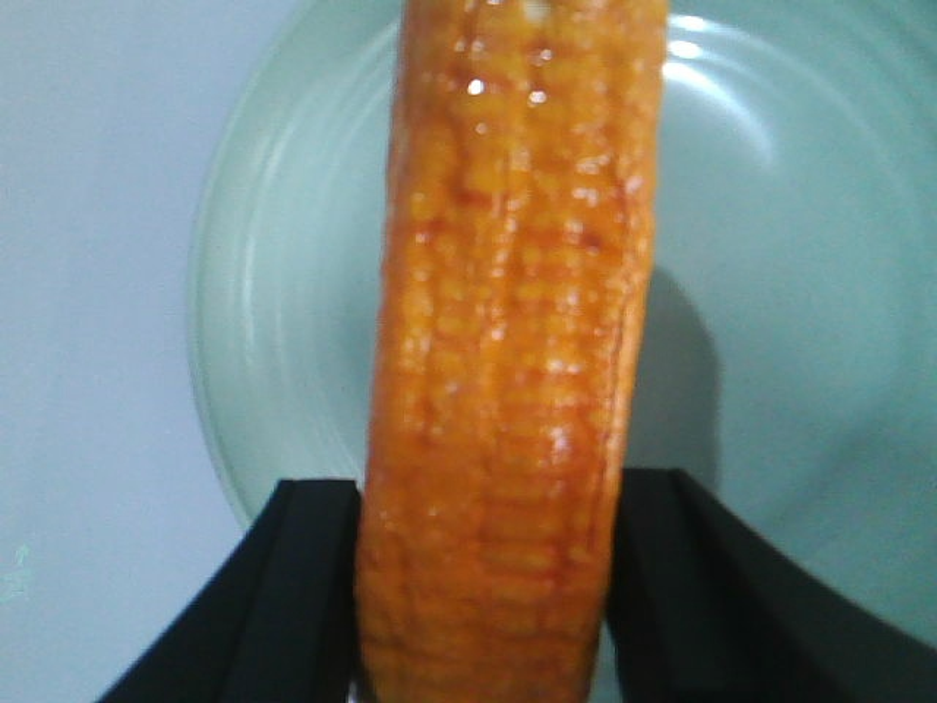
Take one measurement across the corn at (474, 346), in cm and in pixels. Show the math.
Real size ≈ 3.3 cm
Endpoints: (378, 339), (635, 360)
Size in the image = sqrt((635 - 378)^2 + (360 - 339)^2) = 258 px
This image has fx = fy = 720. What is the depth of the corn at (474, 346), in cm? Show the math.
Distance from the camera = focal length * real size / size in the image = 720 * 3.3 / 258 = 9.2 cm
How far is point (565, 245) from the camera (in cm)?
8.7
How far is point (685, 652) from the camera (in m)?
0.08
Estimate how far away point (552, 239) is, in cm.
8.7
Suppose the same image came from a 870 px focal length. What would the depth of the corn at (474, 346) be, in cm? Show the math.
Distance from the camera = focal length * real size / size in the image = 870 * 3.3 / 258 = 11.1 cm
